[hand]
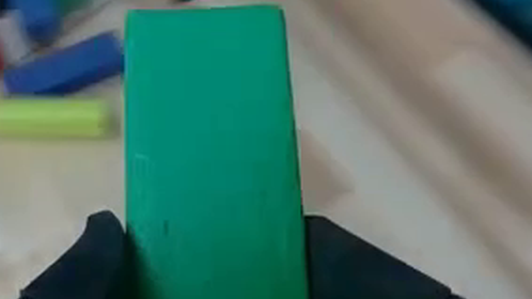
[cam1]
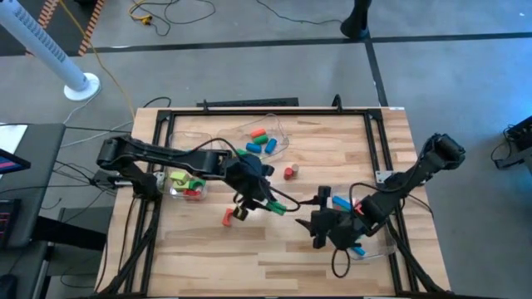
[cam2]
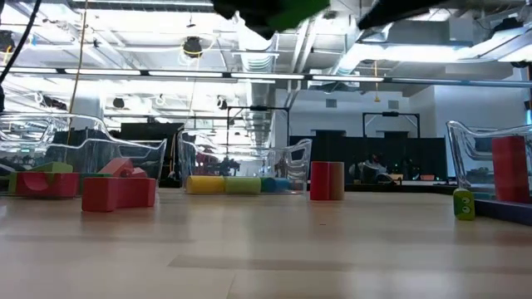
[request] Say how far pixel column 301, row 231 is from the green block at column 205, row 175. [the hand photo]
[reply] 1.8 centimeters
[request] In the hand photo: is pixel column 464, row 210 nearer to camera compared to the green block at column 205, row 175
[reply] no
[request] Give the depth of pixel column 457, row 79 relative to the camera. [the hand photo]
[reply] 37.9 centimeters
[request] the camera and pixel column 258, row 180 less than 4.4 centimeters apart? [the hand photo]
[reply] no
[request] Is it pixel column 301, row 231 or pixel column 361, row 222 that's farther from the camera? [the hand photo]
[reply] pixel column 361, row 222
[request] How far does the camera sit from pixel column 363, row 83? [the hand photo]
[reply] 37.3 centimeters
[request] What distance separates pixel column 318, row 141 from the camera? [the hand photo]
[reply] 35.1 centimeters
